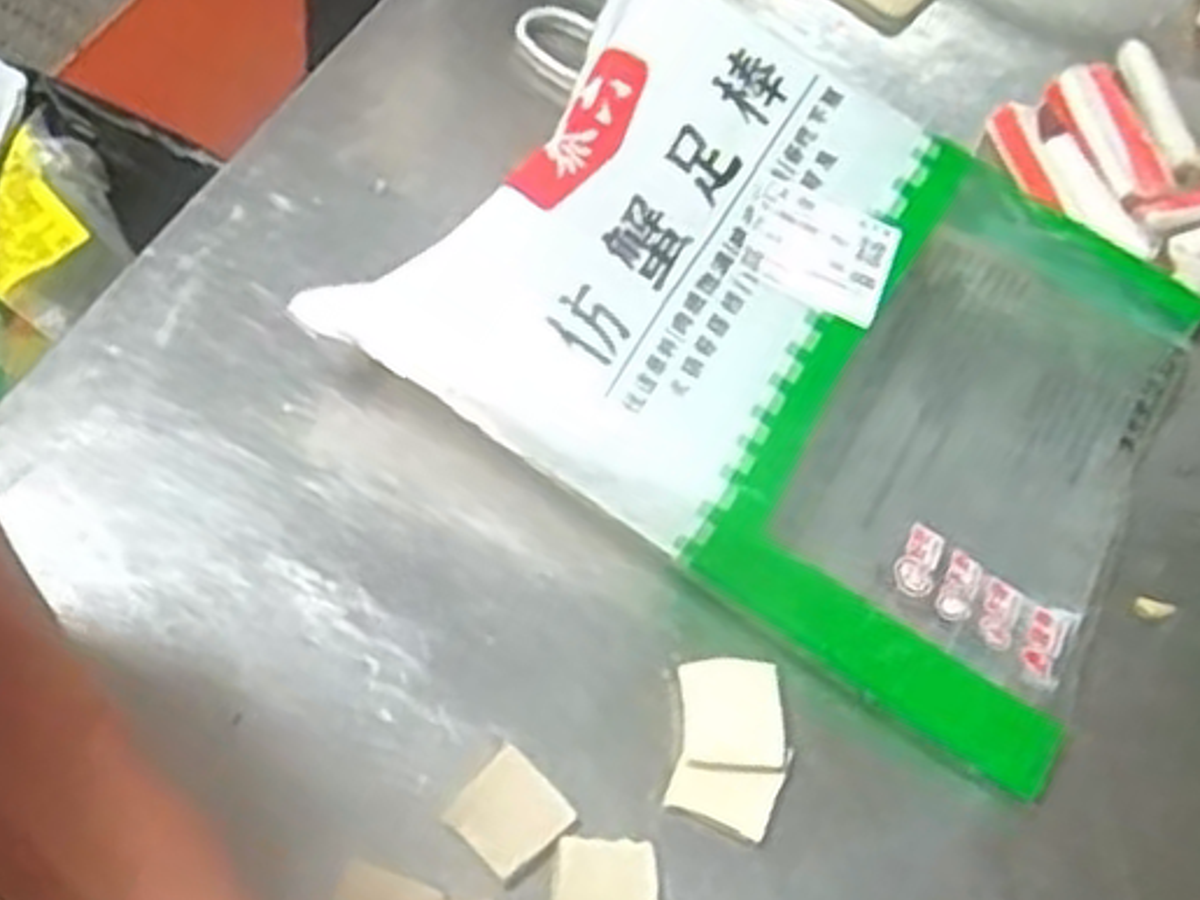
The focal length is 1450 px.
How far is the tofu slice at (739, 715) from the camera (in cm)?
61.7
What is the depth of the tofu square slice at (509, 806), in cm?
59.9
